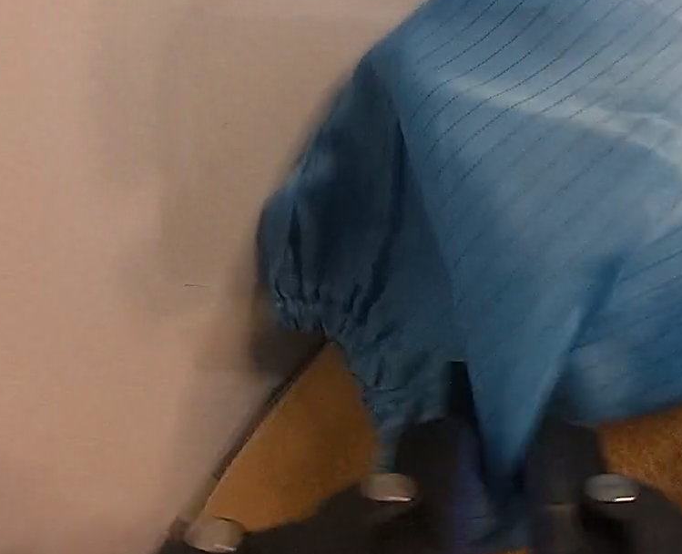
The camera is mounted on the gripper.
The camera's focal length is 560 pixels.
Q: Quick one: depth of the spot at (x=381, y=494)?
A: approx. 8.1 centimetres
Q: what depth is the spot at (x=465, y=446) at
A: approx. 9.3 centimetres
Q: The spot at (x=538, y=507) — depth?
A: approx. 7.6 centimetres
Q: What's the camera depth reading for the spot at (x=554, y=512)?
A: approx. 7.4 centimetres
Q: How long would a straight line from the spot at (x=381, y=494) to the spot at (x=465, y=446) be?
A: approx. 2.0 centimetres
